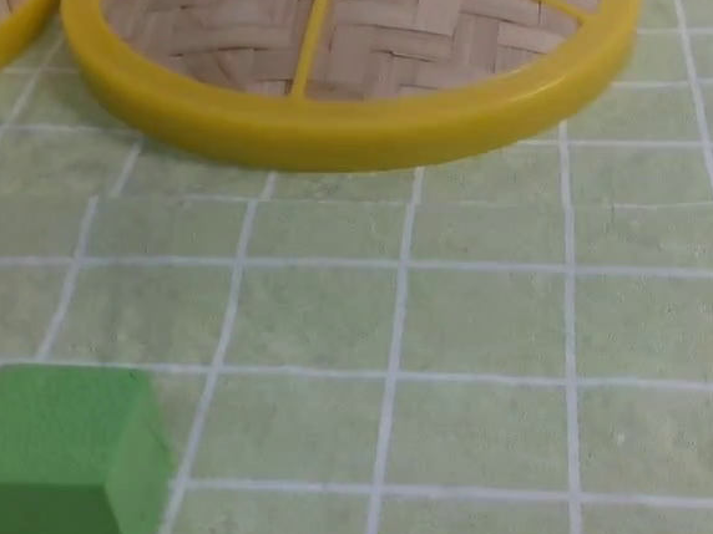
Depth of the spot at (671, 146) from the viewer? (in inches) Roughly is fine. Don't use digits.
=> Fourteen inches.
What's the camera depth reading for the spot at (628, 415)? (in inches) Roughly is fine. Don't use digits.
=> Ten inches.
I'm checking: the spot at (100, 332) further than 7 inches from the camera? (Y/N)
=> Y.
